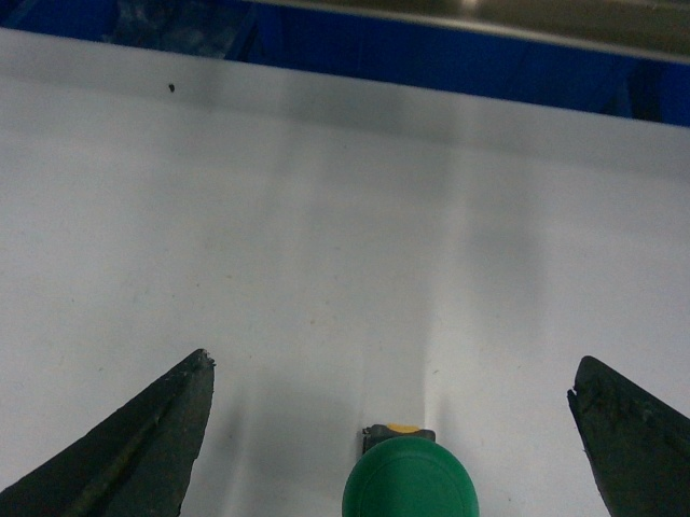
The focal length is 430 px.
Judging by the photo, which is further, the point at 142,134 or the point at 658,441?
the point at 142,134

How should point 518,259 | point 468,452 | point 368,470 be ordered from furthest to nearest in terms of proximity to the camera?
point 518,259 → point 468,452 → point 368,470

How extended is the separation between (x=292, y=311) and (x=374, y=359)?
0.05 metres

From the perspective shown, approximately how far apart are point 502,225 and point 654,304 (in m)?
0.09

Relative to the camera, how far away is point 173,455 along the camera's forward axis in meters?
0.08

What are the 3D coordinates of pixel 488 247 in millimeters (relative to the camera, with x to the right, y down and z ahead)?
(72, -11, 231)

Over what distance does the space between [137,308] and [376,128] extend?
6.51 inches

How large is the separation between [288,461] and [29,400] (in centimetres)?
12.5

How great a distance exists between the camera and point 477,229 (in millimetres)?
234

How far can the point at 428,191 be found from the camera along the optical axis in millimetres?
242

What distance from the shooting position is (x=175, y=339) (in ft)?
0.69

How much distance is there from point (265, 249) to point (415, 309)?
3.31 inches

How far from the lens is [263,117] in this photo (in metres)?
0.26

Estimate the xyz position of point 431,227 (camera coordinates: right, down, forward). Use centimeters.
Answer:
(4.2, -2.2, 23.4)

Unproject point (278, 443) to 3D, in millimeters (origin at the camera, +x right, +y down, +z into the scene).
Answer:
(-34, 80, 195)

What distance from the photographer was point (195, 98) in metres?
0.26

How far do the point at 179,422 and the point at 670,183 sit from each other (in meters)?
0.28

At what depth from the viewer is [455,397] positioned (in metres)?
0.20

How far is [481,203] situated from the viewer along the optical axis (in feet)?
0.79

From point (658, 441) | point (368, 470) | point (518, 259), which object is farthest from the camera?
point (518, 259)

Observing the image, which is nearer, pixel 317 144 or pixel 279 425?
pixel 279 425

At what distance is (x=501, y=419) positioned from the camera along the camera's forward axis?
0.657 ft

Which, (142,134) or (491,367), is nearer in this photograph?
(491,367)
